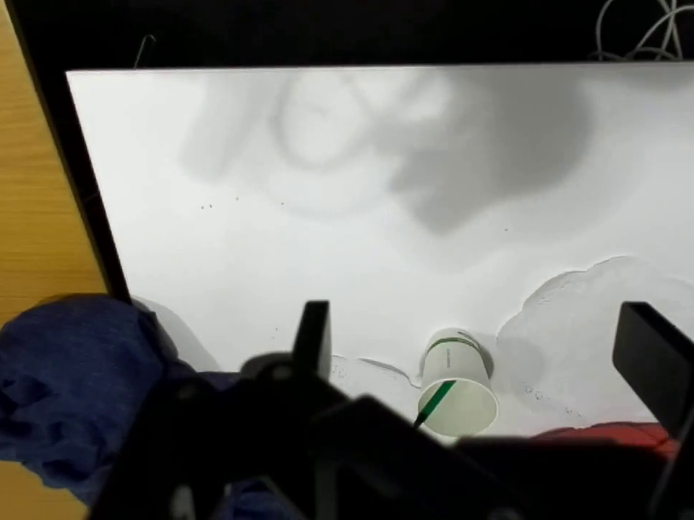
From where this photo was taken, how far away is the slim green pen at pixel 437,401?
approximately 23.1 in
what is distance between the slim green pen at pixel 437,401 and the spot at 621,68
approximately 15.2 in
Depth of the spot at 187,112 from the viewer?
approximately 21.8 in
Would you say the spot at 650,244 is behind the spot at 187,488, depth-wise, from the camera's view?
yes
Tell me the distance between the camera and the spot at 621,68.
approximately 19.1 in
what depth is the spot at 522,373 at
approximately 26.3 in
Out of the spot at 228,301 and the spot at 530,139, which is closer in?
the spot at 530,139
